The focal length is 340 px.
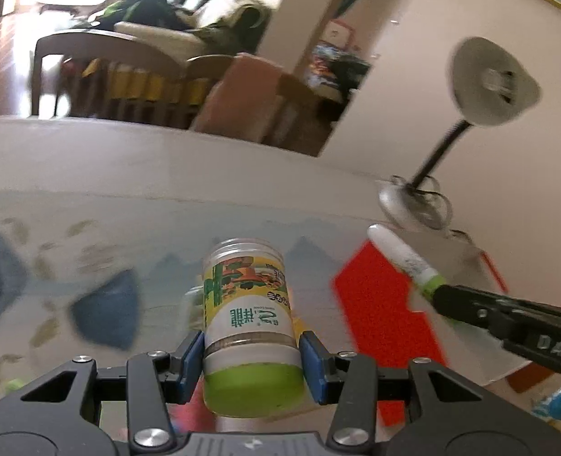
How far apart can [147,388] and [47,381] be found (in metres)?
0.029

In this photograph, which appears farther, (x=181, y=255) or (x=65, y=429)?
(x=181, y=255)

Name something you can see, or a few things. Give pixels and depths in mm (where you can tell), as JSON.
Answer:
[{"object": "red-sided cardboard box", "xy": [384, 312], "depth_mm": 282}, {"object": "painted tabletop", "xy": [28, 180]}, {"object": "yellow-green label", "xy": [249, 317], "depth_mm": 131}]

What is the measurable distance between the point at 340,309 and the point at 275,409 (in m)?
0.213

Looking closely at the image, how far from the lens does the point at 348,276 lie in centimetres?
33.3

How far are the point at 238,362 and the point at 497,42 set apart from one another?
0.922 meters

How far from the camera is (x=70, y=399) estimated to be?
0.061m

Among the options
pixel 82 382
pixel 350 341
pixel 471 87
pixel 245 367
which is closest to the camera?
pixel 82 382

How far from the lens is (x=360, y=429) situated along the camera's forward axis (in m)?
0.059

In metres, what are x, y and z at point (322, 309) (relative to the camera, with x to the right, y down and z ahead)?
(0.042, 0.080, 0.323)

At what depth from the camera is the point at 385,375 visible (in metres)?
0.093

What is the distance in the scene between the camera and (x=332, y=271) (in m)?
0.370

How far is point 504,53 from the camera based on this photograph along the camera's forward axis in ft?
1.136

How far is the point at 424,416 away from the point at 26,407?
3.57 inches

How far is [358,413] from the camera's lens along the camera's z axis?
0.067m

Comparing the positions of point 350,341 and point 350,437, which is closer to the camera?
point 350,437

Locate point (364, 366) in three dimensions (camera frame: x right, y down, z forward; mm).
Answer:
(26, 42, 95)

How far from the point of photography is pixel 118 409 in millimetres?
214
